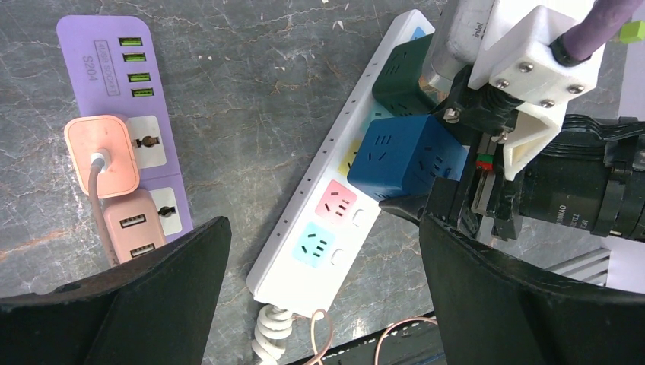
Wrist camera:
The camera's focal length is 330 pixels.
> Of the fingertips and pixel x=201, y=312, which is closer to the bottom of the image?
Pixel x=201, y=312 is nearer the bottom of the image than the fingertips.
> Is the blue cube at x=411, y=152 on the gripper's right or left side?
Hmm, right.
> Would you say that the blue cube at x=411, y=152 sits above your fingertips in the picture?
Yes.
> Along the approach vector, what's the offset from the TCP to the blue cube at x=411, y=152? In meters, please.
Still 0.08 m.
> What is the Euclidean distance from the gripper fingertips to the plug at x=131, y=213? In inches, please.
roughly 4 in
